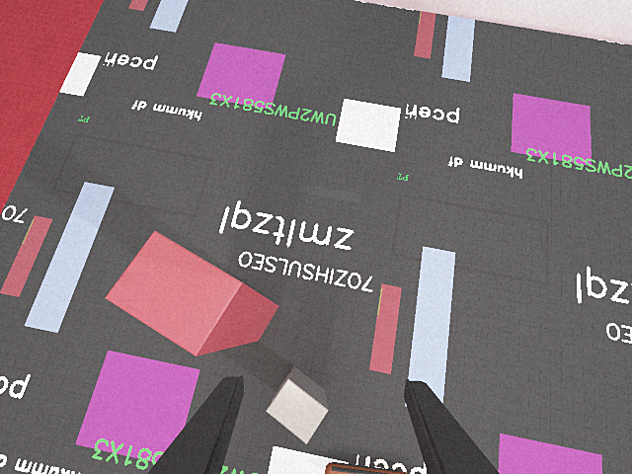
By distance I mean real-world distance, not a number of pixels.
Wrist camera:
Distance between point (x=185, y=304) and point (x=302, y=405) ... 13 centimeters
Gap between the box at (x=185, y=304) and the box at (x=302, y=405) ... 4 centimeters
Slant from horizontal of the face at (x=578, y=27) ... 90 degrees
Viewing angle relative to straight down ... 15 degrees
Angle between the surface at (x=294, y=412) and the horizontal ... 0 degrees
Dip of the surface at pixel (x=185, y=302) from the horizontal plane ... 0 degrees
